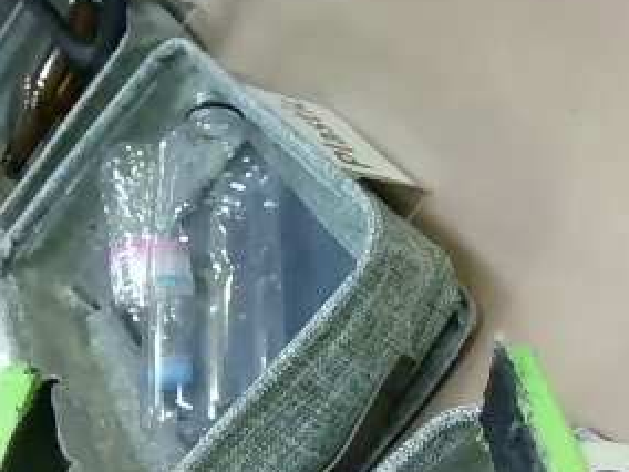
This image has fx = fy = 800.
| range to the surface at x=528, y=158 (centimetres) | 41.8 |
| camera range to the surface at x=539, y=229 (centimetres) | 40.1 |
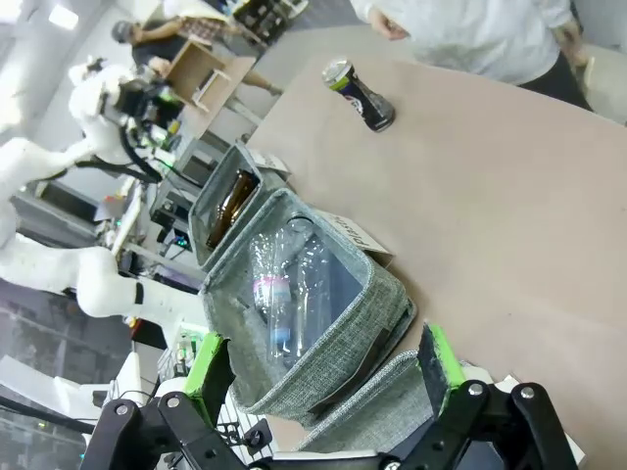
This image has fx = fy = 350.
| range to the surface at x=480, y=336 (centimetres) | 32.5 |
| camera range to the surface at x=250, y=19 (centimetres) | 417.5 |
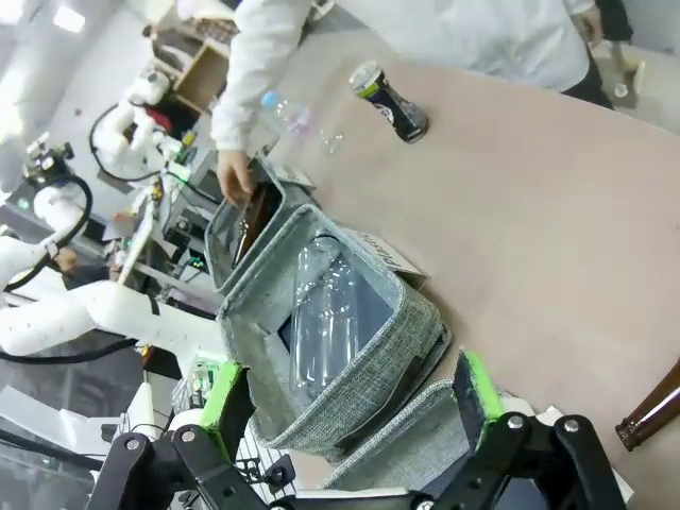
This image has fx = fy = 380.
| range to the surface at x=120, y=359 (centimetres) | 339.6 |
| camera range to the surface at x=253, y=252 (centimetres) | 63.0 |
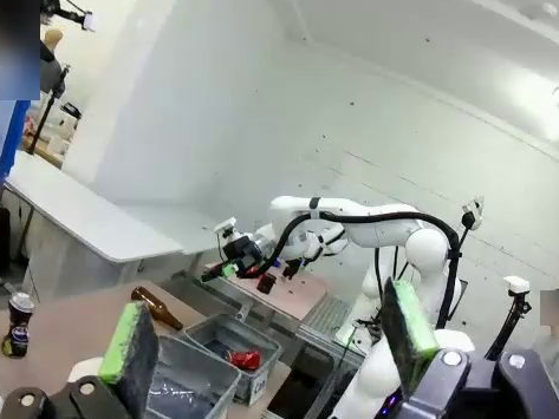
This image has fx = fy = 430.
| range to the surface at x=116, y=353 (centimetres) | 10.8 |
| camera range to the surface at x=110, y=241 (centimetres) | 163.5 |
